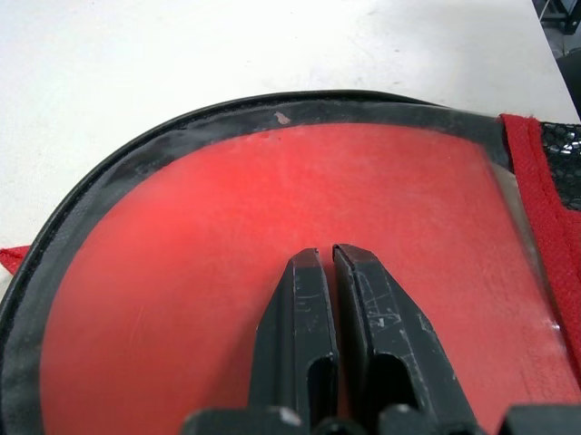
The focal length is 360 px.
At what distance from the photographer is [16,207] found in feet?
0.47

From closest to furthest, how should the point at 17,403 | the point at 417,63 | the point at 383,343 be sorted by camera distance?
the point at 383,343, the point at 17,403, the point at 417,63

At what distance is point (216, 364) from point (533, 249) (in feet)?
0.31

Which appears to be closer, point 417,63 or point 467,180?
point 467,180

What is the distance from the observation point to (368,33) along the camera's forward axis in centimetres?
20.5

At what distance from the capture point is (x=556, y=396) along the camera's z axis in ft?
0.27

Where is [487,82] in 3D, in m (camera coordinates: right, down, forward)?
(0.096, -0.067, 0.174)

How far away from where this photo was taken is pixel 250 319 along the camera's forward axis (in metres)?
0.10

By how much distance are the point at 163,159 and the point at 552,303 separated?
0.429 ft

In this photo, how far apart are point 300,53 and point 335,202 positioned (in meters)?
0.12

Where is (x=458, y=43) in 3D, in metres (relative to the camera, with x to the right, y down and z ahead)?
(0.092, -0.096, 0.194)

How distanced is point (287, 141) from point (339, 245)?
0.171 ft

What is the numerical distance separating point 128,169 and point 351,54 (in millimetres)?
134

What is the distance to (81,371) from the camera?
0.09 m

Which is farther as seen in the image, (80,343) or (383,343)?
(80,343)

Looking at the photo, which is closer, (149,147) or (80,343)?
(80,343)

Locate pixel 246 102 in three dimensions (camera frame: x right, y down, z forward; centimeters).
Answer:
(-1.8, -4.7, 14.6)

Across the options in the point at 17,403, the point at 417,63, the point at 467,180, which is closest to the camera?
the point at 17,403

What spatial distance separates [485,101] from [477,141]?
5.3 centimetres

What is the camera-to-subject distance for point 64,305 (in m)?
0.10

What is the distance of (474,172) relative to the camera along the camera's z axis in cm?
12.1

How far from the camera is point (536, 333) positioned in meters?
0.09

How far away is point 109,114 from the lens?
0.18 m
